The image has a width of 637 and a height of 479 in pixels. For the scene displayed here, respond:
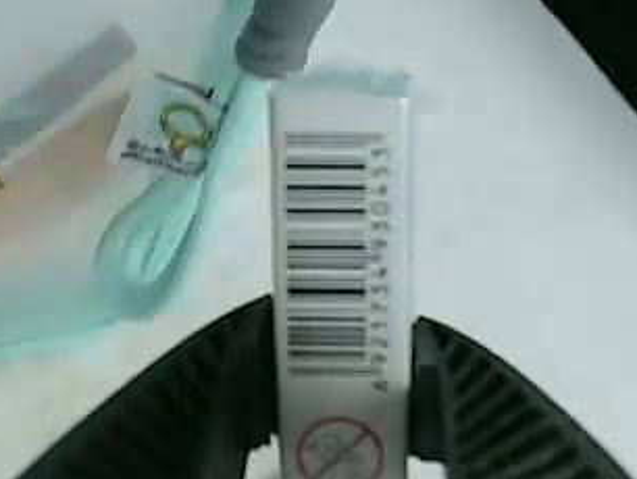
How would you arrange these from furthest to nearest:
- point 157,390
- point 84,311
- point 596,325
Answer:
point 596,325 > point 84,311 > point 157,390

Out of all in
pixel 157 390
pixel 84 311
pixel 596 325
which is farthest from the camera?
pixel 596 325

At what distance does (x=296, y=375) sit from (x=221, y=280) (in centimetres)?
24.4

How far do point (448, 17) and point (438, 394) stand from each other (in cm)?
39.4

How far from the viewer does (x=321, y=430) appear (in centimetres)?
12.9

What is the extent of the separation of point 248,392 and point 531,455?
0.037 meters

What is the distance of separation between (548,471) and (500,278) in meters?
0.332

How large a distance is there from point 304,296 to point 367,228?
1.3cm

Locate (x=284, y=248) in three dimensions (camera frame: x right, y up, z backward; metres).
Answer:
(-0.005, -0.001, -0.124)

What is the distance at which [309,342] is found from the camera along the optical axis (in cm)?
12.6

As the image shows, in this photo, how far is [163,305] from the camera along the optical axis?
350 mm

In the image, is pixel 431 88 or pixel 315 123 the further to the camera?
pixel 431 88

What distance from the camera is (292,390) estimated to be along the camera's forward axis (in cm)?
12.8

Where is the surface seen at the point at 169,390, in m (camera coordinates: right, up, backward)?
(-0.018, -0.018, -0.118)

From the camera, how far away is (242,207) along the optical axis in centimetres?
38.7

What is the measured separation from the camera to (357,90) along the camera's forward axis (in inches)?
4.64

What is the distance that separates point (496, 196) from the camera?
0.448 metres

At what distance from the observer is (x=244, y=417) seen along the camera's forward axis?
119 millimetres

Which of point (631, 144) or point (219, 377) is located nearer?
point (219, 377)

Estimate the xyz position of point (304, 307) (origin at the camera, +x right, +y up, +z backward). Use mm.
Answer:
(-2, -9, -125)

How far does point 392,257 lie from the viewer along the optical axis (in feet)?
0.404

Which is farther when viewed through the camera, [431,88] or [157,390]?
[431,88]

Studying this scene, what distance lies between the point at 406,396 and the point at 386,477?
0.040ft
